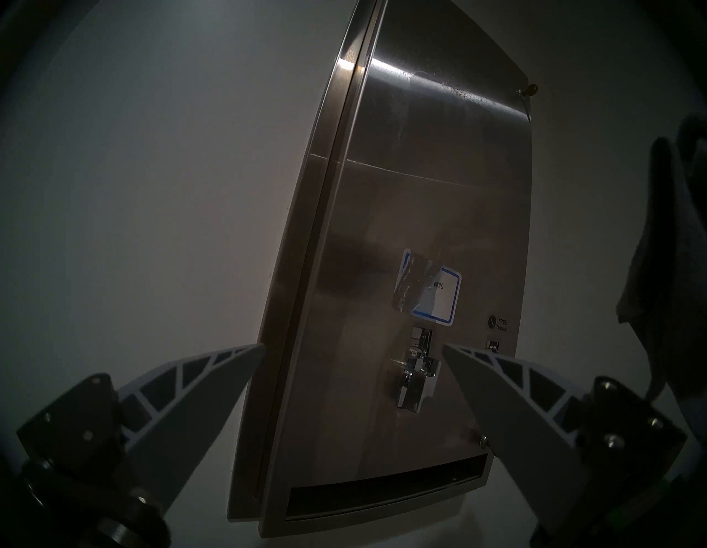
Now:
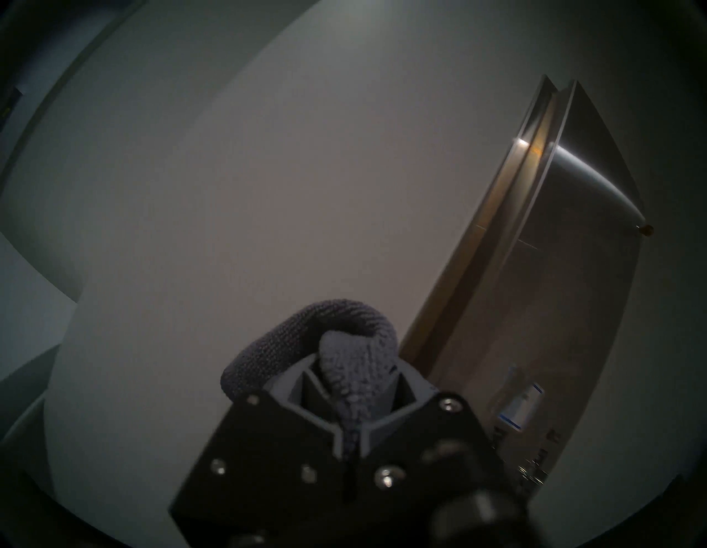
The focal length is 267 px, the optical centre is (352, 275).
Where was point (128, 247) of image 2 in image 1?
out of view
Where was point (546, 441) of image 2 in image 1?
[491, 330]
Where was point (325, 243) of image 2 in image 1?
[139, 180]
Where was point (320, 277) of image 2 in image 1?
[144, 219]
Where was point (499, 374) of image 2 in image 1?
[391, 265]
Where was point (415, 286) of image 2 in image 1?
[269, 200]
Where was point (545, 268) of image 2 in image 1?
[409, 138]
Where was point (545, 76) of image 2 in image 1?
out of view
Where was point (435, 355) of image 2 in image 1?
[308, 264]
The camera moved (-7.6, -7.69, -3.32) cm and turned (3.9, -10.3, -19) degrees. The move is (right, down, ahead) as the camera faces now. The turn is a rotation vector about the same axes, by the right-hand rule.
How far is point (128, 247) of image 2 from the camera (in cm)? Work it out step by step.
Same point in image 1: out of view, so can't triangulate
Depth by eye ~ 19.9 cm
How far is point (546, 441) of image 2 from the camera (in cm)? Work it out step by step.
Same point in image 1: (491, 330)
Lens distortion: too large to triangulate
Depth by eye ~ 31.0 cm
